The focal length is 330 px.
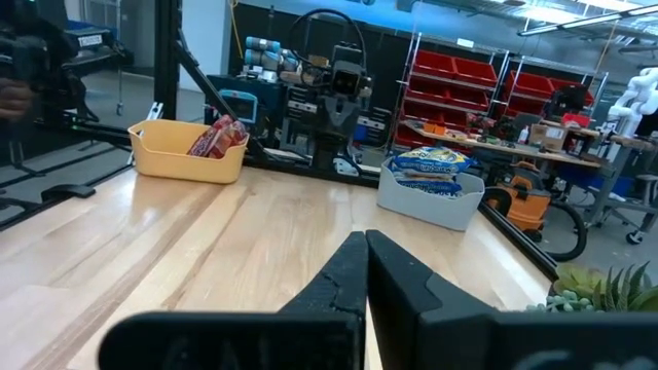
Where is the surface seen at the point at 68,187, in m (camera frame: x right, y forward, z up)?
(-0.385, 0.483, 0.000)

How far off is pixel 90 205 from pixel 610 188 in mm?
3914

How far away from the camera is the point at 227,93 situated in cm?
253.9

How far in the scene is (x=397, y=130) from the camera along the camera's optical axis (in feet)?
13.872

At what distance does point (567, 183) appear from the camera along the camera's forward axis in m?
3.484

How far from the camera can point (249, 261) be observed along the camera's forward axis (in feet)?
1.336

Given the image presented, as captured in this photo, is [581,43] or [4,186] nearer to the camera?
[4,186]

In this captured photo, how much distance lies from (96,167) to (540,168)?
4.084m

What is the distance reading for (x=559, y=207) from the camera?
2.916m

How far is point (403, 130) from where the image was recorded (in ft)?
13.622

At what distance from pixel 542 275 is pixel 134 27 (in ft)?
16.881

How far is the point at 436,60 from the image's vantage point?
385.4cm

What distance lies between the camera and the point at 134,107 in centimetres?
403.6

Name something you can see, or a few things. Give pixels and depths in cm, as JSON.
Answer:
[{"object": "yellow bin", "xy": [181, 161], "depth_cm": 58.3}]

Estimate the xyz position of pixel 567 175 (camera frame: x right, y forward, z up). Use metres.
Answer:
(2.390, 3.325, 0.122)

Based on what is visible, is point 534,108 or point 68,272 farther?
point 534,108

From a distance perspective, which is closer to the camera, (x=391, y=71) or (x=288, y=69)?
(x=288, y=69)

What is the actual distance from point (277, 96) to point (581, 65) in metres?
4.321
